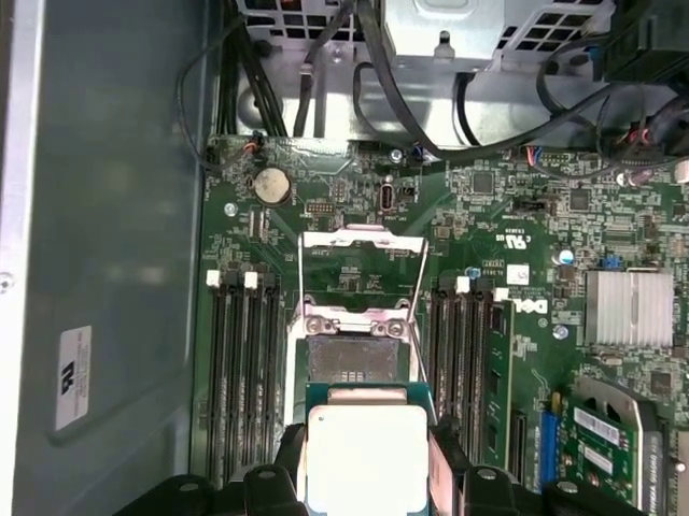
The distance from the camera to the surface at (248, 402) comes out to 9.5 inches.
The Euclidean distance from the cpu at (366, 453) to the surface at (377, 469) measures 0.3 inches.
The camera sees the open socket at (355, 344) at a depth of 9.6 inches.
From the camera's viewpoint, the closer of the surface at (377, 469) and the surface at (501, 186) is the surface at (377, 469).
